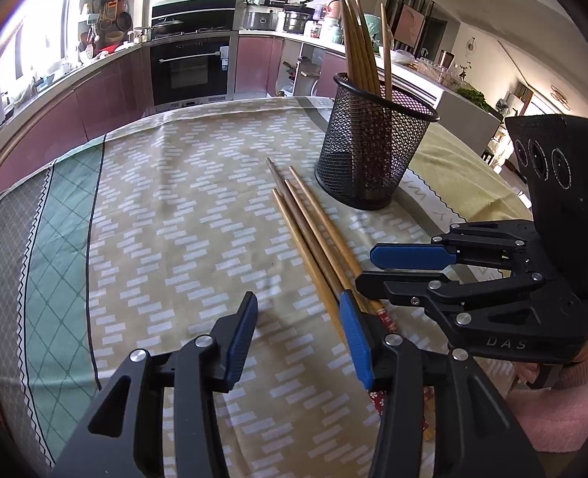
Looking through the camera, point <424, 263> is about 0.137 meters away.
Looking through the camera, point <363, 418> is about 0.094 meters away.
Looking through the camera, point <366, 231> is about 0.178 meters away.
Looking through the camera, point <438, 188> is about 0.243 meters away.
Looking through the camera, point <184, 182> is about 0.181 meters away.
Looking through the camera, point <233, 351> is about 0.074 meters away.
